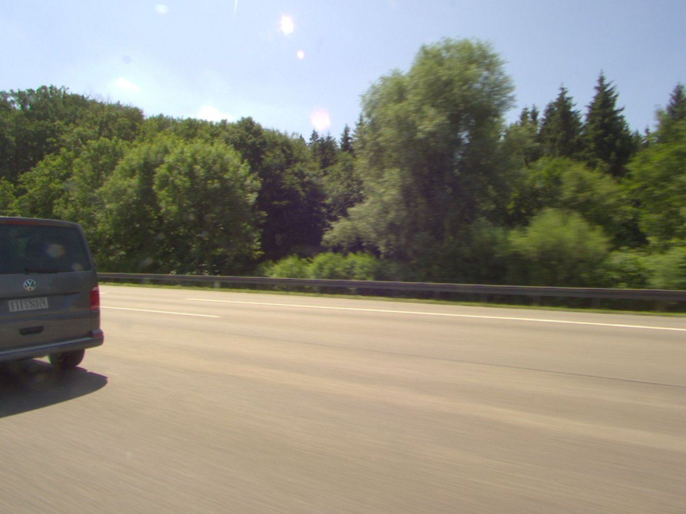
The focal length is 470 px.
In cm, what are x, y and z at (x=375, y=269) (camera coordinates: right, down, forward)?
(186, 70, 2656)

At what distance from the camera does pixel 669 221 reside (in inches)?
867

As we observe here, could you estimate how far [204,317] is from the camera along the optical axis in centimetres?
1235

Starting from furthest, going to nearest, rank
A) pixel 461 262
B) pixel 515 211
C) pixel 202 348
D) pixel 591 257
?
pixel 515 211, pixel 461 262, pixel 591 257, pixel 202 348

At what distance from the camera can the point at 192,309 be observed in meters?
14.7

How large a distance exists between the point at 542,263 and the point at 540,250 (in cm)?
186

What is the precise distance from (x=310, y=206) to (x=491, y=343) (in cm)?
4269

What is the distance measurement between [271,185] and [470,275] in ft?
104

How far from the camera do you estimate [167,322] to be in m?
11.2

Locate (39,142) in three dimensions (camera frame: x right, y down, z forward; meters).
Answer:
(-41.32, -15.02, 65.97)

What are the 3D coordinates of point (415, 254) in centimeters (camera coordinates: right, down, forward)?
(440, -13, 2828)

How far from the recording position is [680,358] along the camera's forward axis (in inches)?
272

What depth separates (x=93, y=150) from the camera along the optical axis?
45.7 m

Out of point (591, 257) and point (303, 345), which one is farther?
point (591, 257)

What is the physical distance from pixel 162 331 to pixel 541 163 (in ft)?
144

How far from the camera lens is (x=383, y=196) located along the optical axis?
27.6 metres

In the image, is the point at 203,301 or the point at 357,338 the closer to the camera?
the point at 357,338

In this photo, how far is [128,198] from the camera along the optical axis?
37575 millimetres

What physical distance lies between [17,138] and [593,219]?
7464 centimetres

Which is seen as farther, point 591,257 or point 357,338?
point 591,257

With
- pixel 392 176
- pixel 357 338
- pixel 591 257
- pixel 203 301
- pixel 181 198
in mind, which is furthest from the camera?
pixel 181 198

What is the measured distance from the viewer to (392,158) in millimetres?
26794

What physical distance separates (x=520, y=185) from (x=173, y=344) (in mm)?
27948
